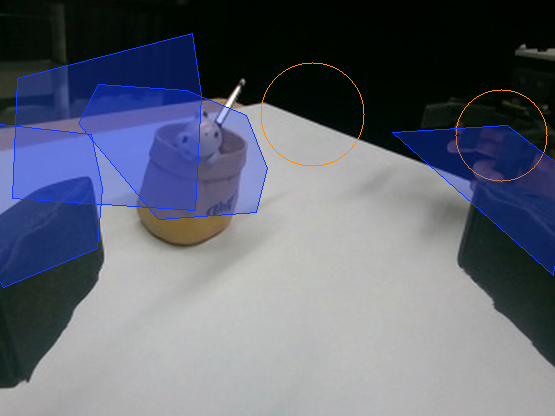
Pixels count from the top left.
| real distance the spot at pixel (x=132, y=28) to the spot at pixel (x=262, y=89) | 165 centimeters |
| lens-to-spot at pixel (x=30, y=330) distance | 6 centimeters |
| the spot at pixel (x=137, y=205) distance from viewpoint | 30 centimeters |
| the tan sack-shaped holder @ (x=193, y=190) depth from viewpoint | 27 centimeters |
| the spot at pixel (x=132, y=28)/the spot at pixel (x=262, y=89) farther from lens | the spot at pixel (x=132, y=28) |
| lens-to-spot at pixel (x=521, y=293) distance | 8 centimeters |
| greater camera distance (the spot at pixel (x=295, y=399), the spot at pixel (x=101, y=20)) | the spot at pixel (x=101, y=20) |
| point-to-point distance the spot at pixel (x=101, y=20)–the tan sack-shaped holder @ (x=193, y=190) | 231 centimeters |
